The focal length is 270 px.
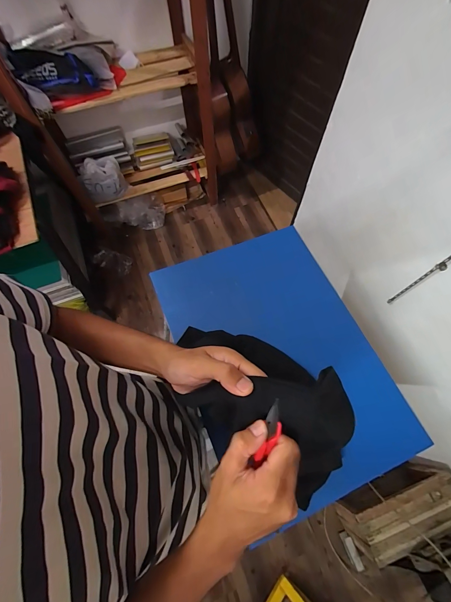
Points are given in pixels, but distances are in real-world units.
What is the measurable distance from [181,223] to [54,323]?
1.597 m

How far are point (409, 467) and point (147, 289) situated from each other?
1.564 meters

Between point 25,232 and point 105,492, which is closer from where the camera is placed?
point 105,492

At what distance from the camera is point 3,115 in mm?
1071

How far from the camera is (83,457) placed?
0.269m

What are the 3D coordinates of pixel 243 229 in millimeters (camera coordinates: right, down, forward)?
(128, -499, 1932)

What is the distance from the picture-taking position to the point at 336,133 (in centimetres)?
110.9

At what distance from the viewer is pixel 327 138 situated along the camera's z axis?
3.751 feet

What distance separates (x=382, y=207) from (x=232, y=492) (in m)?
1.238

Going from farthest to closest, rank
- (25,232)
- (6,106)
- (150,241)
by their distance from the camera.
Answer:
(150,241) → (6,106) → (25,232)

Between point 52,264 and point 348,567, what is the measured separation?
182.7 centimetres

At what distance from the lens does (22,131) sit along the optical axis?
45.68 inches

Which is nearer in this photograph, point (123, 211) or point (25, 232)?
point (25, 232)

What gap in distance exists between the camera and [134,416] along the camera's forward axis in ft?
1.194

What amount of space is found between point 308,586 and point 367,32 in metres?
2.016

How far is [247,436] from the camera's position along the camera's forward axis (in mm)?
254

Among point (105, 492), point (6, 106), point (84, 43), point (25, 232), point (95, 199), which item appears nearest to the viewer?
point (105, 492)

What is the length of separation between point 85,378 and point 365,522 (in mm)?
1161

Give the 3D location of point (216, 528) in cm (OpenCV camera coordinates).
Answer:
(-0.9, 21.5, 26.0)

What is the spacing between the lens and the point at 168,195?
1.916 metres

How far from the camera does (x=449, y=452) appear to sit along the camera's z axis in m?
1.029

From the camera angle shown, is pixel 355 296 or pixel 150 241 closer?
pixel 355 296

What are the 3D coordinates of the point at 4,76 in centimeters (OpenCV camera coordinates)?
(-78.8, -80.1, 98.1)
